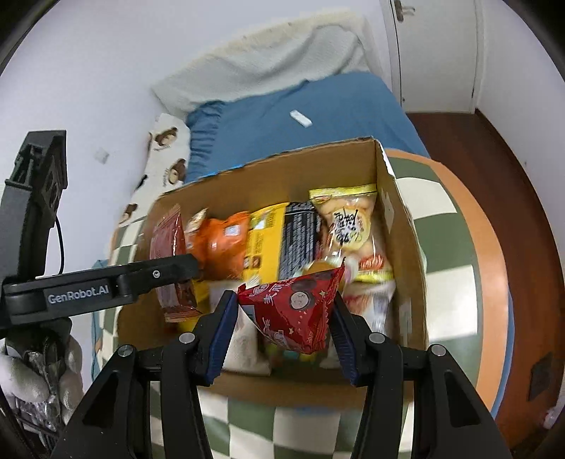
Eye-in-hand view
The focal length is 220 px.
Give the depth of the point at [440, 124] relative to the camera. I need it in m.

1.186 metres

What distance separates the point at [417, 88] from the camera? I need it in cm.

110.2 centimetres

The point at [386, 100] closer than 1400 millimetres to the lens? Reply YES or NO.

YES

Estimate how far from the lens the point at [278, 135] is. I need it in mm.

949 millimetres

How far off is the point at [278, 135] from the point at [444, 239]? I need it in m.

0.918 metres

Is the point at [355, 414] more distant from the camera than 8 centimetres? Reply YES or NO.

YES

